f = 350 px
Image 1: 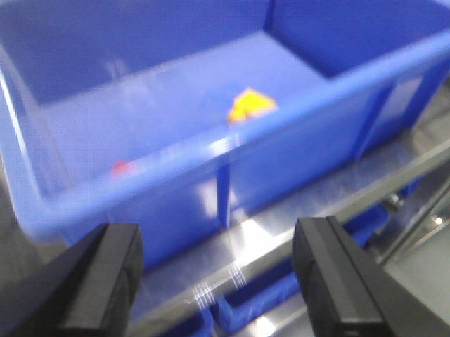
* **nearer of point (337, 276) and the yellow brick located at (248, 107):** point (337, 276)
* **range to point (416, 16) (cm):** 39
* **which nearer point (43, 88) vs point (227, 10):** point (43, 88)
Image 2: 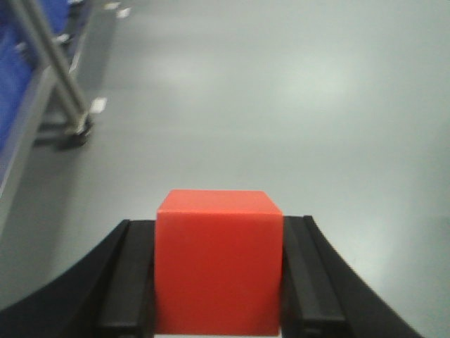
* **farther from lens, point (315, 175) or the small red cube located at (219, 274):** point (315, 175)
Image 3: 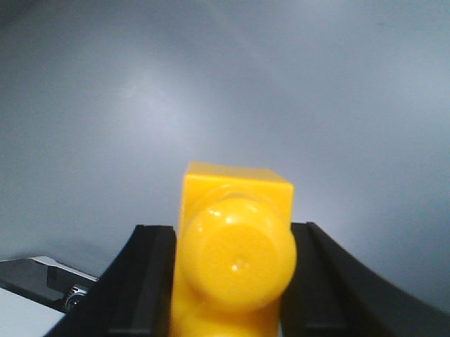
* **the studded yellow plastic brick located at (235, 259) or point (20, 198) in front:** studded yellow plastic brick located at (235, 259)
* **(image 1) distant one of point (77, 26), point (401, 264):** point (401, 264)
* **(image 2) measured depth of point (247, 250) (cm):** 10
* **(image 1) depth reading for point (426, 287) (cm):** 109
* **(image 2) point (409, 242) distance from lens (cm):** 113
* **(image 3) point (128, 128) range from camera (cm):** 106
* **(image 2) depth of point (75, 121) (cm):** 121
